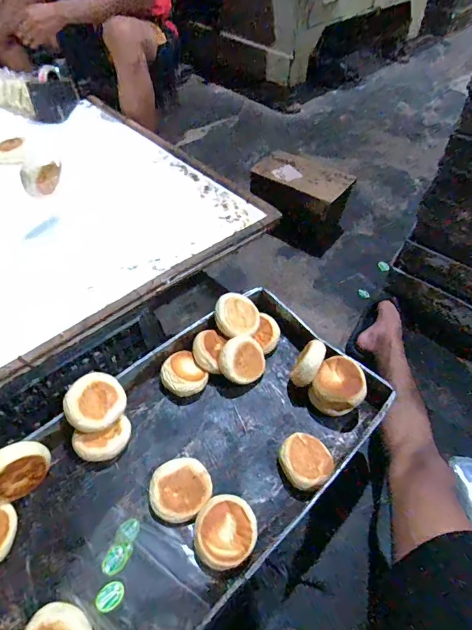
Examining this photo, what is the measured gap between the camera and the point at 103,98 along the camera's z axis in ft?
4.190

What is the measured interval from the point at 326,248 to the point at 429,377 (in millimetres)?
501

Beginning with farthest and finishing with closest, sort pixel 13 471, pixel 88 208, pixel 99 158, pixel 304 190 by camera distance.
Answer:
pixel 304 190, pixel 99 158, pixel 88 208, pixel 13 471

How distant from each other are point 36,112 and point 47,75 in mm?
117

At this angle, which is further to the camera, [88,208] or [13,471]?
[88,208]

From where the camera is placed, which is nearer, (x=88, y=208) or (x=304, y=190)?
(x=88, y=208)

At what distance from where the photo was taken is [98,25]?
1.183 meters

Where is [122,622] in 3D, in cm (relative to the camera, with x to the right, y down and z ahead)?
(-15.8, 42.8, 52.1)

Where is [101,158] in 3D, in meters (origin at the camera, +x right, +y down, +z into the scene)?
(-0.393, -0.456, 1.093)

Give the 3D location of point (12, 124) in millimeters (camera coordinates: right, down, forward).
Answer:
(-704, -600, 1177)

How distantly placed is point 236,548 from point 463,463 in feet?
1.593

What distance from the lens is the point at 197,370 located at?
74.7 centimetres

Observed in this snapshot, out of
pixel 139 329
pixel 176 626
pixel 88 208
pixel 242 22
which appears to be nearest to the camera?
pixel 176 626

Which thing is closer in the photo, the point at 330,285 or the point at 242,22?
the point at 330,285

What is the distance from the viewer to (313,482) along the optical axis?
0.612 metres

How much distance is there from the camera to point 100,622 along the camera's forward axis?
520mm

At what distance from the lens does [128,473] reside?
0.646 metres

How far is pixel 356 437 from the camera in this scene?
701 mm

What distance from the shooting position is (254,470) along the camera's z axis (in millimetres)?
664

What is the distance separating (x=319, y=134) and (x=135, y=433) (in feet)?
3.777

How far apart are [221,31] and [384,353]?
150.4 cm

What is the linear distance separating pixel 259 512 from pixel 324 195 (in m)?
0.932

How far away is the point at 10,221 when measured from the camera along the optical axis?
0.850 meters
